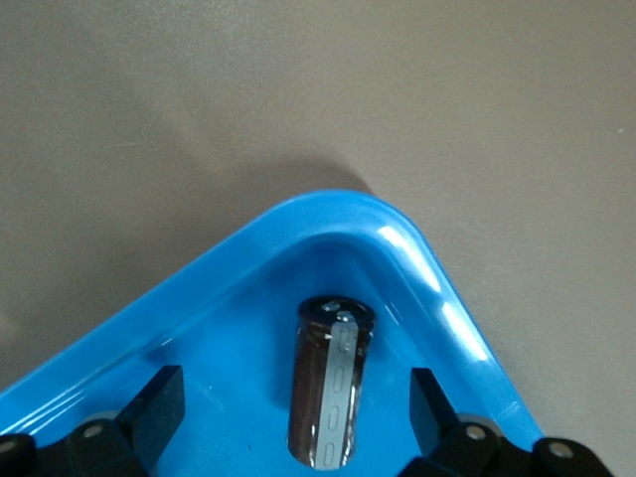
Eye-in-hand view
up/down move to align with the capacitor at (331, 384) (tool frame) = 1.5 centimetres up
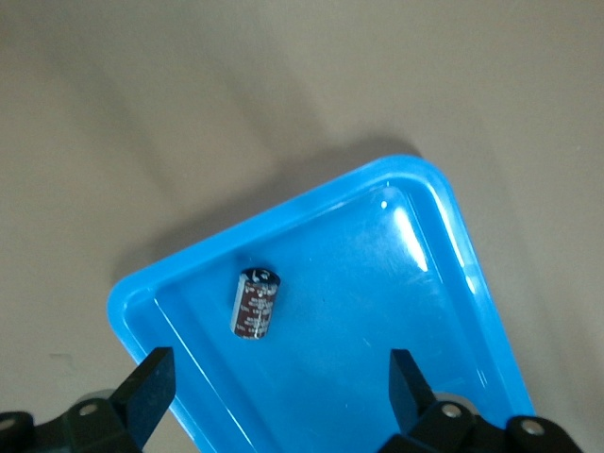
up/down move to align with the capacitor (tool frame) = 0.2 centimetres up
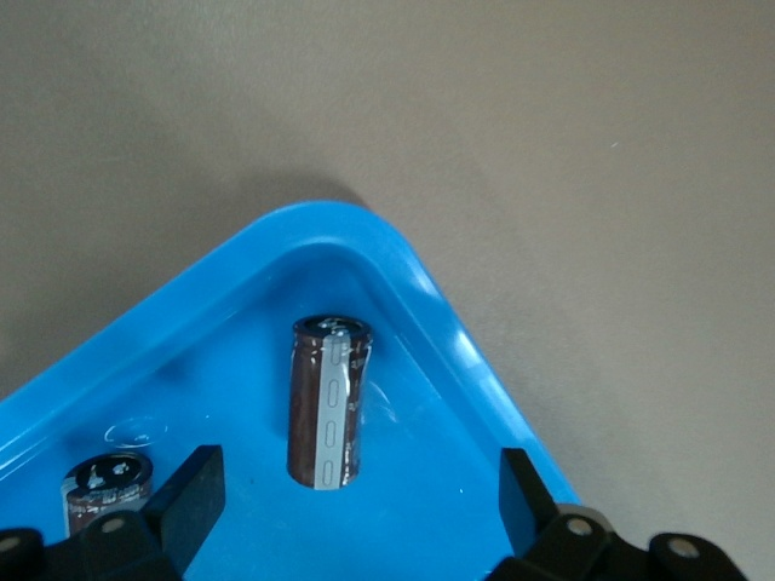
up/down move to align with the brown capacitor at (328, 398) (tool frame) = 2.6 centimetres up
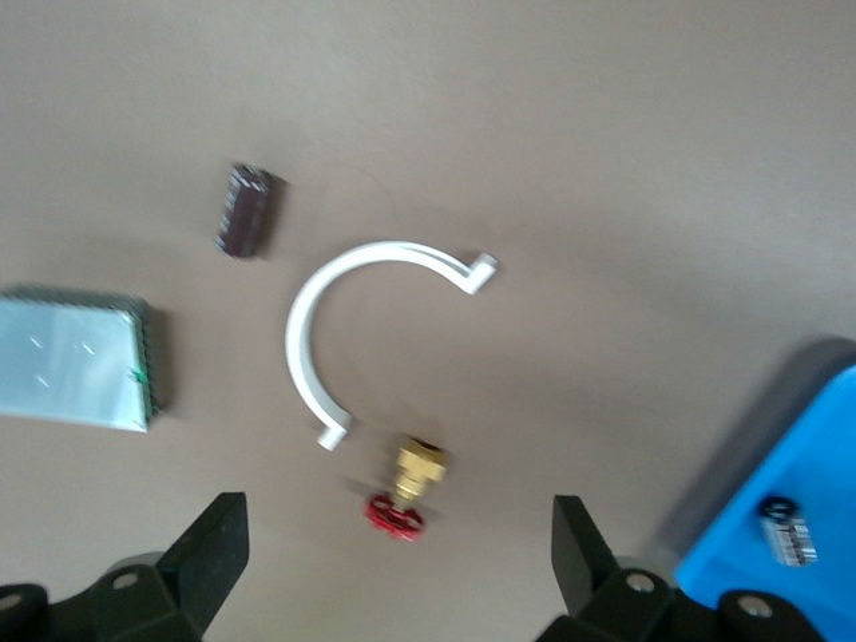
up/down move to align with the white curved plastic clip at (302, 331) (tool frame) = 3.9 centimetres up
